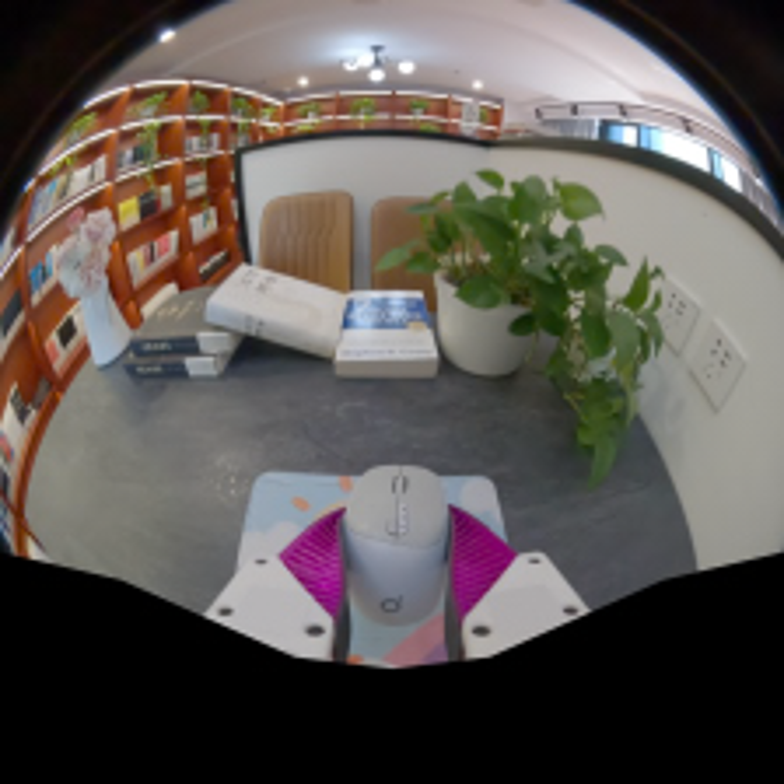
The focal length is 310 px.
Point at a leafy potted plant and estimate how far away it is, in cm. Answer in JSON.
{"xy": [498, 257], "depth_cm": 23.9}
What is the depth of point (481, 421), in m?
0.369
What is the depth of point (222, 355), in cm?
41.7
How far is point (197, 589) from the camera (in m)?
0.198
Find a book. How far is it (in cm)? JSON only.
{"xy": [386, 334], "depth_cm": 44.9}
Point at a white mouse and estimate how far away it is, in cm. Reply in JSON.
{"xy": [397, 526], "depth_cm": 11.6}
